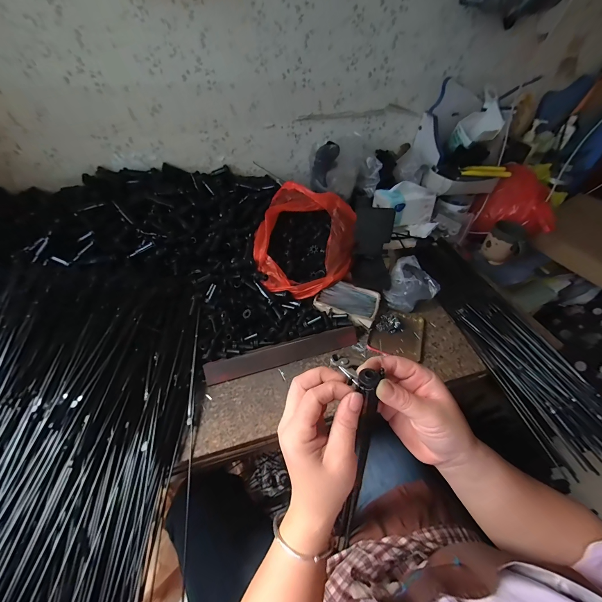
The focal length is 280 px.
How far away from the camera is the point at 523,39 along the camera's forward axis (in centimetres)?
70.2

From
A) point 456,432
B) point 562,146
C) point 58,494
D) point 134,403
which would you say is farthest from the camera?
point 562,146

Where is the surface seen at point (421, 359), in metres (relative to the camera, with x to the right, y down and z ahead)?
(0.229, 0.111, 0.529)

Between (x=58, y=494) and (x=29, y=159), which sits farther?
(x=29, y=159)

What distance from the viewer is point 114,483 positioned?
14.01 inches

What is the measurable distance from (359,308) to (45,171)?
79.1 cm

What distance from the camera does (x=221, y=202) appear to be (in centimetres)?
71.3

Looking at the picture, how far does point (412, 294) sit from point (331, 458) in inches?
17.26

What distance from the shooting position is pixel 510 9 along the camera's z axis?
24.31 inches

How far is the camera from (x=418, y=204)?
0.743 metres

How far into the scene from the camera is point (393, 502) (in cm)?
49.8

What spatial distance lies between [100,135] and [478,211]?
1004 millimetres

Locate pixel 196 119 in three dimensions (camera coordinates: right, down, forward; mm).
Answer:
(-250, -433, 666)

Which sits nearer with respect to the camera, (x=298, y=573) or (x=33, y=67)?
(x=298, y=573)

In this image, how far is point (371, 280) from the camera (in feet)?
2.040

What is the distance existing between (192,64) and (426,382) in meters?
0.752

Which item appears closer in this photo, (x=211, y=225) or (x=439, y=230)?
(x=211, y=225)

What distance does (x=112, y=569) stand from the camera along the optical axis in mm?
314

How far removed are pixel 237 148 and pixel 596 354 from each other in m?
1.420

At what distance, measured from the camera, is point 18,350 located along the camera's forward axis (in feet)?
1.327

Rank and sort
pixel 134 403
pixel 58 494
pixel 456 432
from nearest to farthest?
pixel 456 432
pixel 58 494
pixel 134 403

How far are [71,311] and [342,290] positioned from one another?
1.615 feet

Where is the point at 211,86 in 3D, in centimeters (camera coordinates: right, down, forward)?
(-20.1, -48.3, 62.8)
